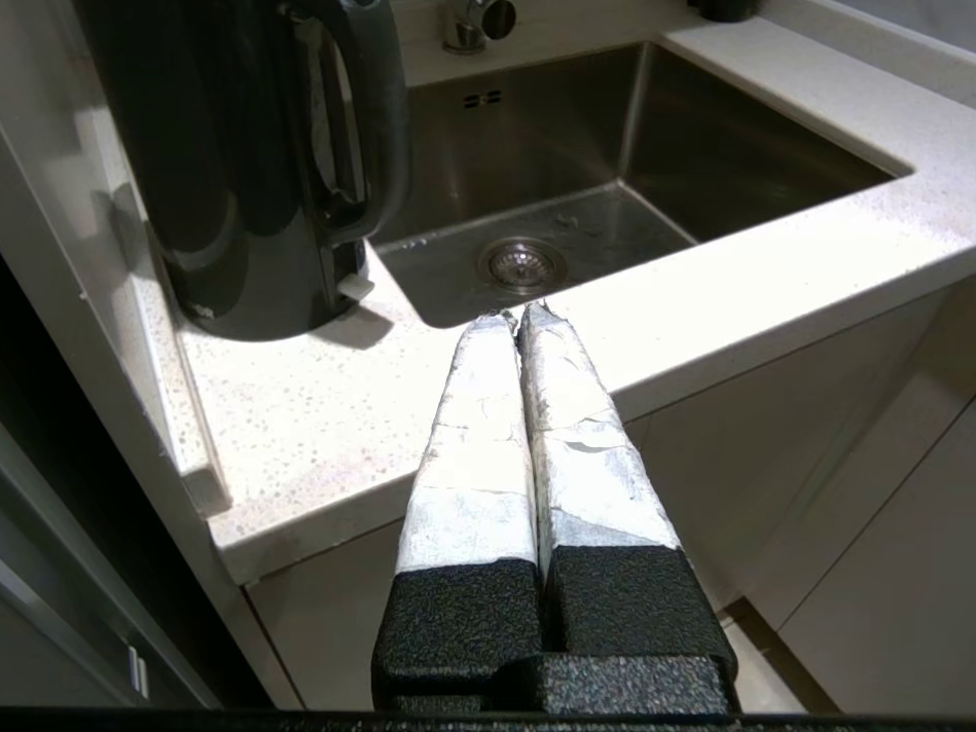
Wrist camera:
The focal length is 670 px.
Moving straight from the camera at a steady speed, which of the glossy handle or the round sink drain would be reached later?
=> the round sink drain
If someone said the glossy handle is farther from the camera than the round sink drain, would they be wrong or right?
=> wrong
